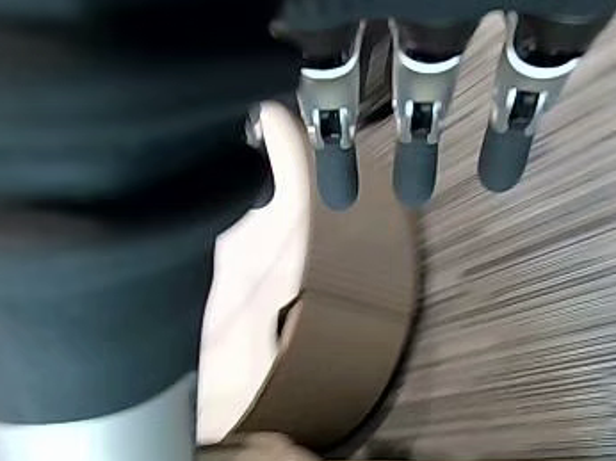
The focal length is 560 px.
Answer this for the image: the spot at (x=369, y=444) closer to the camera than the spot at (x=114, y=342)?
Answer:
No
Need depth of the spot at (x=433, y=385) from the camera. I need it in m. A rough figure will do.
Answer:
Around 0.78 metres
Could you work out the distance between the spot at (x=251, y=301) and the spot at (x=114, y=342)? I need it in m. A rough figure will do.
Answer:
Around 0.70 metres
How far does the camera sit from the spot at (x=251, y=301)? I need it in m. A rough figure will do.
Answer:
Around 0.75 metres
